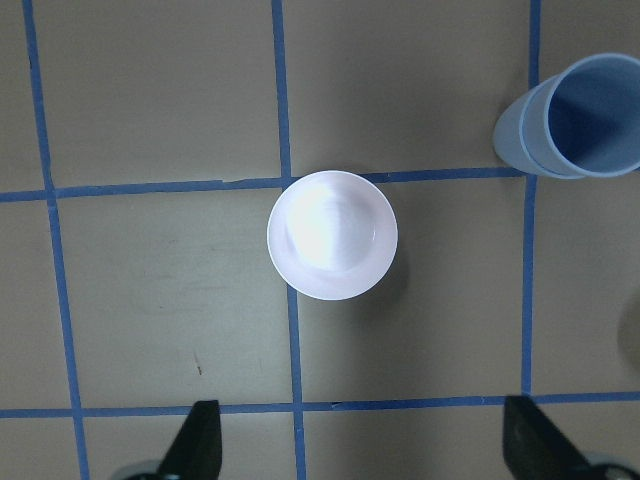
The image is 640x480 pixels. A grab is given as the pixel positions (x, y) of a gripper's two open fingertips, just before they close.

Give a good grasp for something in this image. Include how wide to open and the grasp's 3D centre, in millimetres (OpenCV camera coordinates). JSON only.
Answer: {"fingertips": [[366, 234], [404, 236]], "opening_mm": 37, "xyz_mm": [61, -6, 449]}

